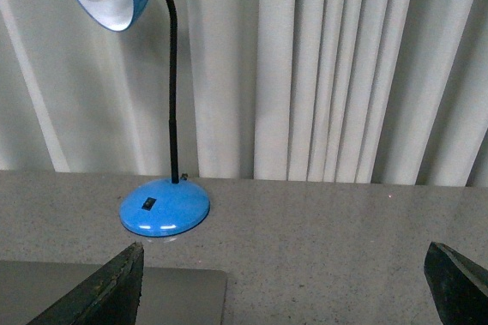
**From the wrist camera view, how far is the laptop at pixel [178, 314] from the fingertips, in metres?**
0.310 meters.

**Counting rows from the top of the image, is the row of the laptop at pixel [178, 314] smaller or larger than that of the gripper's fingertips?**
Larger.

